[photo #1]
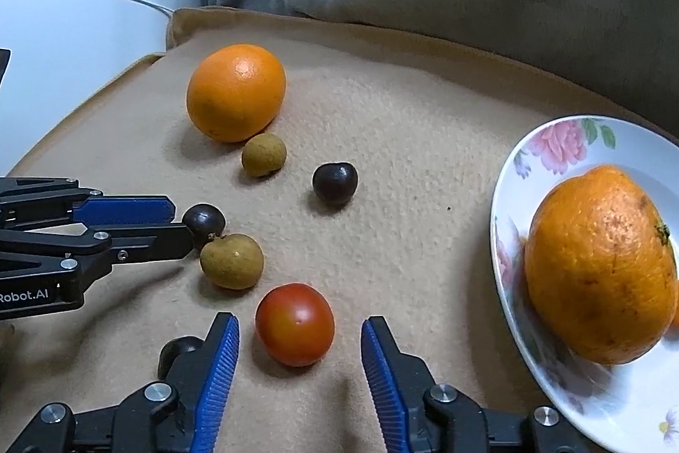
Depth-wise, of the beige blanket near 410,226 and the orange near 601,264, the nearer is the orange.
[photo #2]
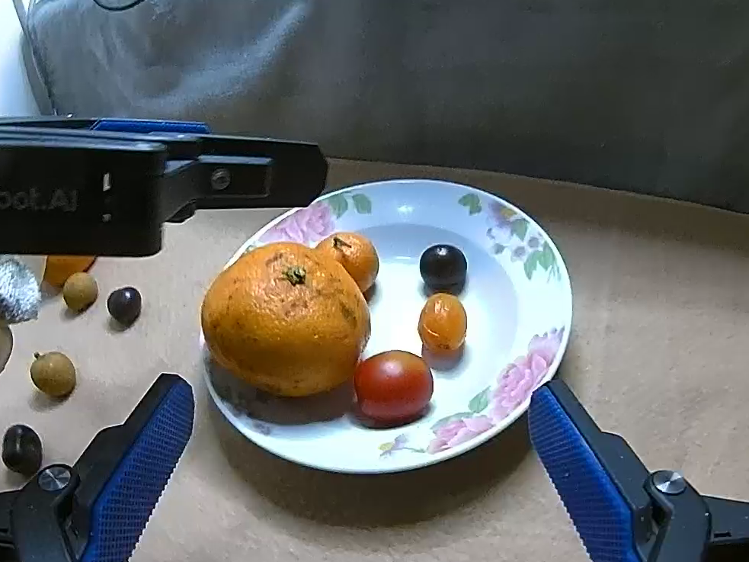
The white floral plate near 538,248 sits 221 mm from the camera.
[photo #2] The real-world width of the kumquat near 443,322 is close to 22 mm.
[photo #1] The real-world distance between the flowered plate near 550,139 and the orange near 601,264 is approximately 103 mm.
